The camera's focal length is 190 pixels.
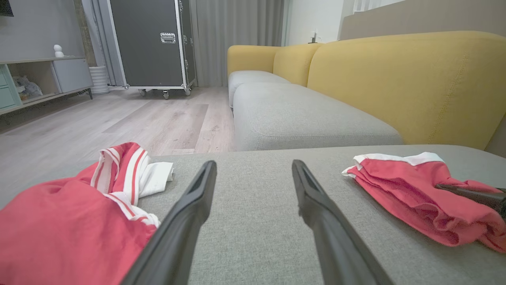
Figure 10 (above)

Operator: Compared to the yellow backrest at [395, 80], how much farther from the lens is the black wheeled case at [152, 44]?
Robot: 134.5 cm.
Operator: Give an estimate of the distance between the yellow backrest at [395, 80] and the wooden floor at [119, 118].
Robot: 198.9 cm.
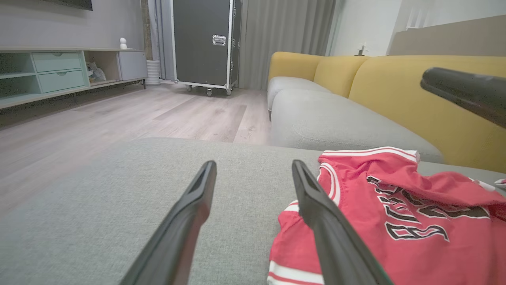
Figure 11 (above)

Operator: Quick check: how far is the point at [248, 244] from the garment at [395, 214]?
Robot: 18.4 cm.
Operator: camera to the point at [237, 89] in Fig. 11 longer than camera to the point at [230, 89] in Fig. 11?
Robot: Yes.
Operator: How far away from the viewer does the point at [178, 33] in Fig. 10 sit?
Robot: 209.4 cm.
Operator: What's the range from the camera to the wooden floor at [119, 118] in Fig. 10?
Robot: 168.7 cm.
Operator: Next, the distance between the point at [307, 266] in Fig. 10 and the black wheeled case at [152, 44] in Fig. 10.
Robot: 258.7 cm.
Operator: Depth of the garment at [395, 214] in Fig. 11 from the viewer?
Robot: 23.4 cm.
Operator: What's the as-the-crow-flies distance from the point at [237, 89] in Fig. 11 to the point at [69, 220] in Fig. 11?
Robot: 330.9 cm.
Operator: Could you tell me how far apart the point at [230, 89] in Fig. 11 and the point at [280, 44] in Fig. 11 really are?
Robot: 135.1 cm.
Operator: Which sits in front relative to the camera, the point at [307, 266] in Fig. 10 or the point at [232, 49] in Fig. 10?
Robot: The point at [307, 266] in Fig. 10.
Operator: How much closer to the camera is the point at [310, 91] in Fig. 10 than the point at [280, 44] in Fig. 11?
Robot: 201.1 cm.
